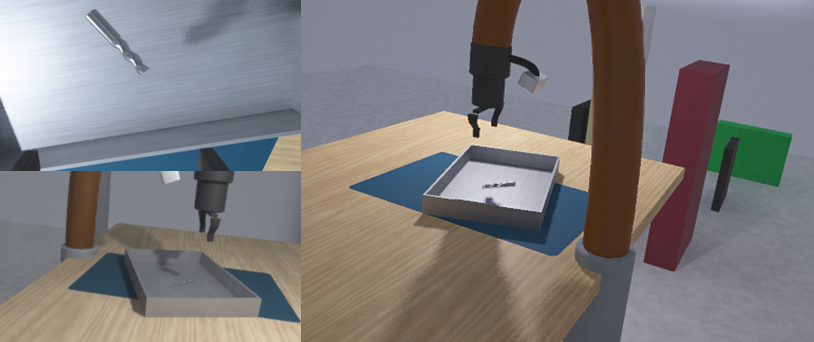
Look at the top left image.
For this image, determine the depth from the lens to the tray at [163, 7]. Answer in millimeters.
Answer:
190
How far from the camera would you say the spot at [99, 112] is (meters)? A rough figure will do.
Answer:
0.22
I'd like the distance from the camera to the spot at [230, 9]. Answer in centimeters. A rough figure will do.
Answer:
20
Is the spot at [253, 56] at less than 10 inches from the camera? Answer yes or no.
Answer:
Yes
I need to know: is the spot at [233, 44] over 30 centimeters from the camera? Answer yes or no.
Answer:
No
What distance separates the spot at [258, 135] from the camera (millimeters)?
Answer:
212
